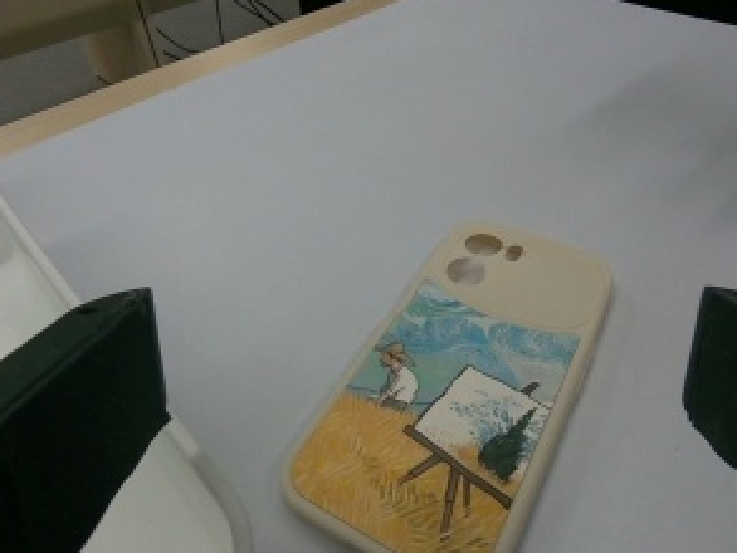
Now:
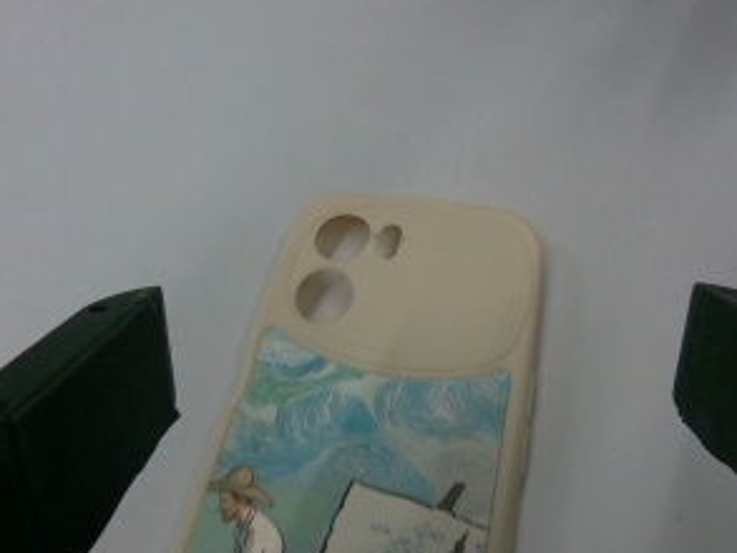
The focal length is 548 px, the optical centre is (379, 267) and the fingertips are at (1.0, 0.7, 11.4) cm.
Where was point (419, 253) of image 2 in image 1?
[533, 263]
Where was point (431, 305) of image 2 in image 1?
[535, 292]
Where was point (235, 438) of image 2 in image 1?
[396, 328]
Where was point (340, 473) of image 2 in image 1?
[461, 360]
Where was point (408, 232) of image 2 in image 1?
[527, 251]
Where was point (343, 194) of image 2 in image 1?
[486, 223]
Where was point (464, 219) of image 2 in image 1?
[566, 253]
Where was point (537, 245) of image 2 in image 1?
[609, 279]
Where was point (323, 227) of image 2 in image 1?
[471, 237]
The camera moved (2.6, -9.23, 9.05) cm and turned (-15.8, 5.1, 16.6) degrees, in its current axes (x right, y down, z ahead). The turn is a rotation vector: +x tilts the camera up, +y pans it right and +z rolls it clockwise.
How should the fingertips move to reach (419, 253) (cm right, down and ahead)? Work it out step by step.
Match in image 1: (533, 263)
Lens distortion: small
Corrected for the turn = (533, 263) rotated by (15.8, -5.1, -16.6) degrees = (458, 72)
Parallax in y = 72 - 253 = -181 px
Pixels from centre = 72 - 267 = -195 px
Depth = (focal length × move down - pixels from centre × move ahead) / parallax = (548 × (-9.23) - (-195) × 9.05) / (-181) = (-5058.04 - (-1764.75)) / (-181) = -3293.29 / (-181) = 18.2 cm
Right of the camera = (x - centre x) × depth / focal length = (419 - 379) × 18.2 / 548 = 1.3 cm
Down from the camera = (y - centre y) × depth / focal length = (253 - 267) × 18.2 / 548 = -0.5 cm
Offset = (right, down, depth) - fingertips = (1.3, -0.5, 18.2) - (1.0, 0.7, 11.4) = (0.3, -1.2, 6.8) cm
If I closed now, would that point be between the fingertips? no
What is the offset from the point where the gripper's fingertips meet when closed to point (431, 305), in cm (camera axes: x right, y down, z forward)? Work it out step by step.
Match in image 1: (535, 292)
Lens distortion: small
Corrected for the turn = (535, 292) rotated by (15.8, -5.1, -16.6) degrees = (467, 102)
Parallax in y = 102 - 305 = -203 px
Pixels from centre = 102 - 267 = -165 px
Depth = (focal length × move down - pixels from centre × move ahead) / parallax = (548 × (-9.23) - (-165) × 9.05) / (-203) = (-5058.04 - (-1493.25)) / (-203) = -3564.79 / (-203) = 17.6 cm
Right of the camera = (x - centre x) × depth / focal length = (431 - 379) × 17.6 / 548 = 1.7 cm
Down from the camera = (y - centre y) × depth / focal length = (305 - 267) × 17.6 / 548 = 1.2 cm
Offset = (right, down, depth) - fingertips = (1.7, 1.2, 17.6) - (1.0, 0.7, 11.4) = (0.7, 0.5, 6.2) cm
If I closed now, would that point be between the fingertips? no
